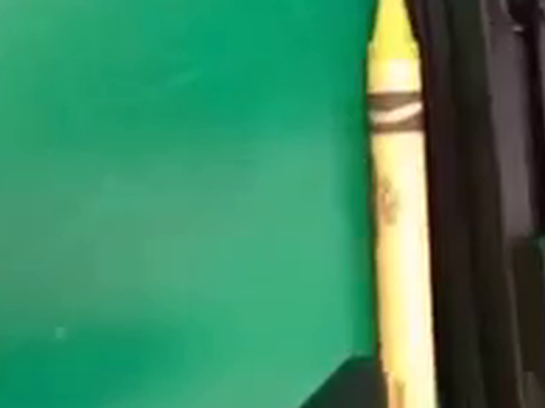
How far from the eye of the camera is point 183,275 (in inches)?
5.26

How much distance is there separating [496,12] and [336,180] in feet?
0.12

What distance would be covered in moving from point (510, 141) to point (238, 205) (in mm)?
47

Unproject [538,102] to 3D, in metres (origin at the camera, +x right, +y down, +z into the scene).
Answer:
(0.045, -0.017, 0.152)

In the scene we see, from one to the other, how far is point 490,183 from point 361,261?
0.03 m

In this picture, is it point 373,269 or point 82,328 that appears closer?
point 82,328

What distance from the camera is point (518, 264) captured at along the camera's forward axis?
15.1 cm

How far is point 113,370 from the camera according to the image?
12.8 cm

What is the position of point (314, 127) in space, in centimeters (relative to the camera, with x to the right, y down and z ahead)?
(0.7, -1.2, 14.7)

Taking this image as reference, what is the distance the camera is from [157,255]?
0.431 feet

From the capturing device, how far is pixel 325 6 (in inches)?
5.84

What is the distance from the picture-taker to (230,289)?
13.8cm

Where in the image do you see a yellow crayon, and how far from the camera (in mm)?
(401,278), 152 mm

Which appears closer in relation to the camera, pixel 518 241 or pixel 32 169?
pixel 32 169

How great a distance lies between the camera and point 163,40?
5.19 inches

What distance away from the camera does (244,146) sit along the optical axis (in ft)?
0.46
